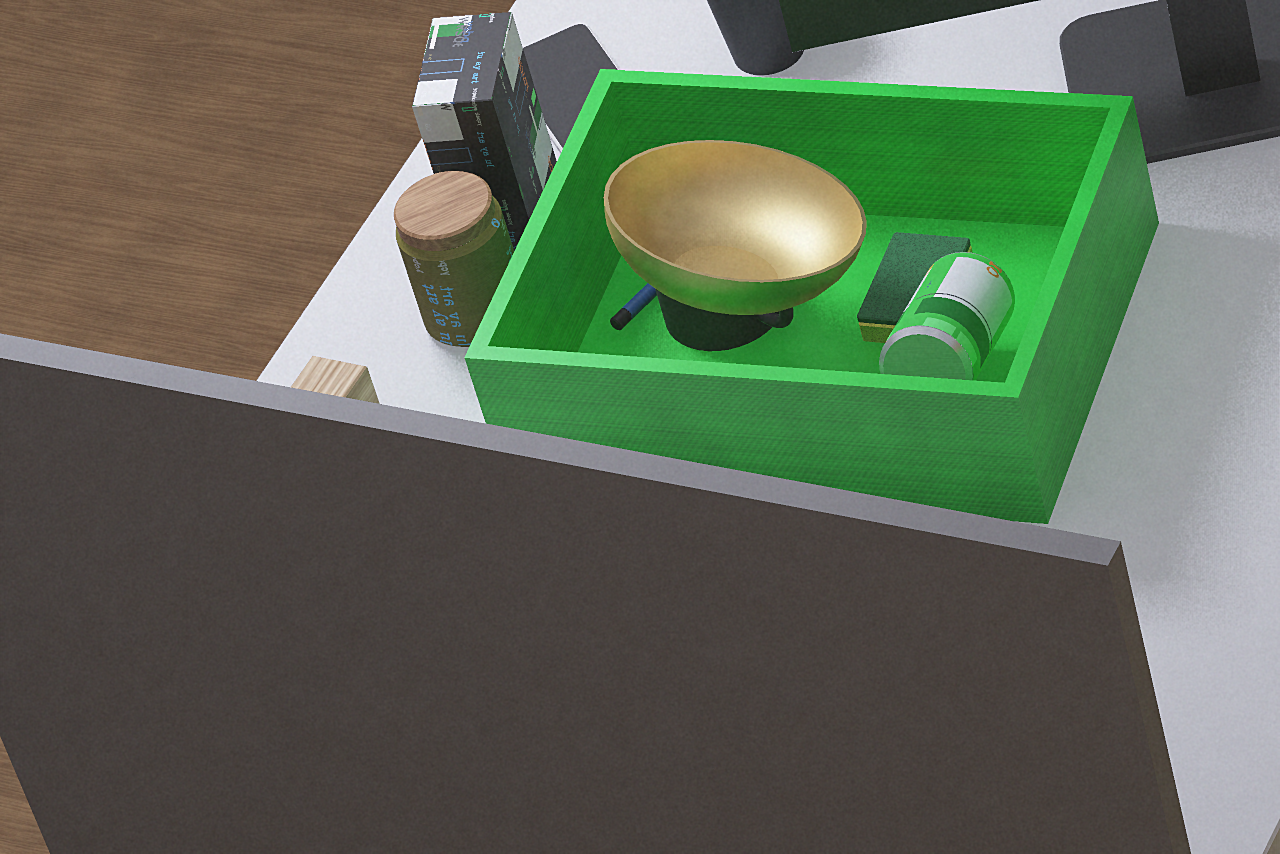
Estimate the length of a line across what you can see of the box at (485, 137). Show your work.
Physical size ≈ 17.2 cm
Edges: (449, 17), (517, 244)
Apparent size = √((517 - 449)² + (244 - 17)²) = 237 px
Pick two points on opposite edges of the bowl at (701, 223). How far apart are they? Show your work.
Physical size ≈ 17.9 cm
Edges: (604, 209), (860, 246)
Apparent size = √((860 - 604)² + (246 - 209)²) = 259 px
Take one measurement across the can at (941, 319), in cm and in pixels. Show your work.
Physical size ≈ 6.5 cm
Edges: (910, 302), (993, 348)
Apparent size = √((993 - 910)² + (348 - 302)²) = 95 px
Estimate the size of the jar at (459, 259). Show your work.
Physical size ≈ 11.2 cm
Edges: (432, 174), (480, 323)
Apparent size = √((480 - 432)² + (323 - 174)²) = 157 px
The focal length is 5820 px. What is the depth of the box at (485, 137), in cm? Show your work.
Distance from the camera = focal length · physical size / apparent size = 5820 · 17.2 / 237 = 422.4 cm
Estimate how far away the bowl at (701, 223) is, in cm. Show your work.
Distance from the camera = focal length · physical size / apparent size = 5820 · 17.9 / 259 = 402.2 cm
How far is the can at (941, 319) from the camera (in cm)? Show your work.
Distance from the camera = focal length · physical size / apparent size = 5820 · 6.5 / 95 = 398.2 cm
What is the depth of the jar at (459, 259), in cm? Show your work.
Distance from the camera = focal length · physical size / apparent size = 5820 · 11.2 / 157 = 415.2 cm
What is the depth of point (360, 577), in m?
3.68
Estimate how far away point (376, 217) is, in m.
4.31
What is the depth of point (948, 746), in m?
3.53
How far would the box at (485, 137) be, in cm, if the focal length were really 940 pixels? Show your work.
Distance from the camera = focal length · physical size / apparent size = 940 · 17.2 / 237 = 68.2 cm
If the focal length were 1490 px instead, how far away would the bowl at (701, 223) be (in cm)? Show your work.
Distance from the camera = focal length · physical size / apparent size = 1490 · 17.9 / 259 = 103.0 cm
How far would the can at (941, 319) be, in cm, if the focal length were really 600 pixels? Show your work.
Distance from the camera = focal length · physical size / apparent size = 600 · 6.5 / 95 = 41.1 cm
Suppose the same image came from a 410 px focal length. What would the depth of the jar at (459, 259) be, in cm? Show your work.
Distance from the camera = focal length · physical size / apparent size = 410 · 11.2 / 157 = 29.2 cm
